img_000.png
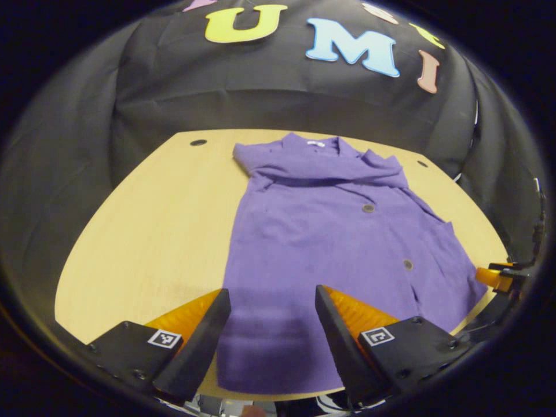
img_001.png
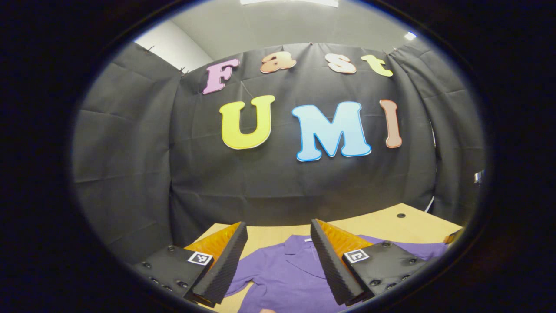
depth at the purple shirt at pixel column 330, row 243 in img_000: 25.3 cm
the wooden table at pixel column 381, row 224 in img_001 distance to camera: 47.1 cm
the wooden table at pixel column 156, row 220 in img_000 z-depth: 26.9 cm
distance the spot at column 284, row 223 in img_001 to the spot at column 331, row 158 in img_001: 45.4 cm
